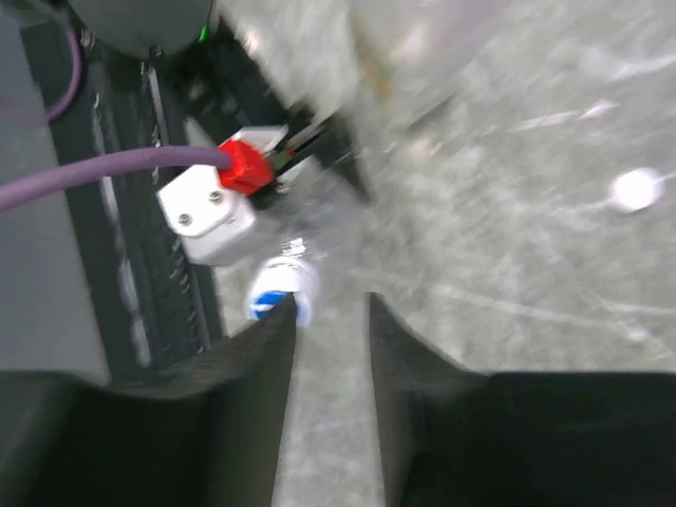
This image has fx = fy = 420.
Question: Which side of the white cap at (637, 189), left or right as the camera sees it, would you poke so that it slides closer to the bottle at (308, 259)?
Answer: right

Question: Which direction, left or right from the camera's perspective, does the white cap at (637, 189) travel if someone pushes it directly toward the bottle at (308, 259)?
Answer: left

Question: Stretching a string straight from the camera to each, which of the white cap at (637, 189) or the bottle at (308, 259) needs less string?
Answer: the bottle

